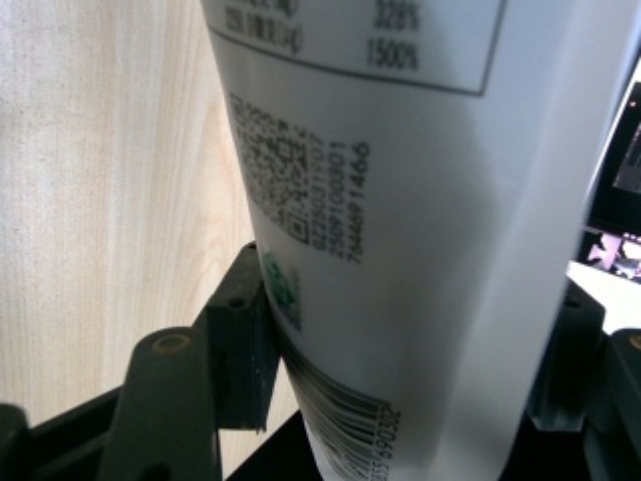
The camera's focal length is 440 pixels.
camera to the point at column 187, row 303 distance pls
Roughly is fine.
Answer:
Estimated at 245 mm.
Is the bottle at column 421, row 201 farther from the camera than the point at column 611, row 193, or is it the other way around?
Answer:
It's the point at column 611, row 193.
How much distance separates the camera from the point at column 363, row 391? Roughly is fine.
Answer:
I'd estimate 72 mm.
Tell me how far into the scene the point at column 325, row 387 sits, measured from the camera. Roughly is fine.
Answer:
Maybe 77 mm.
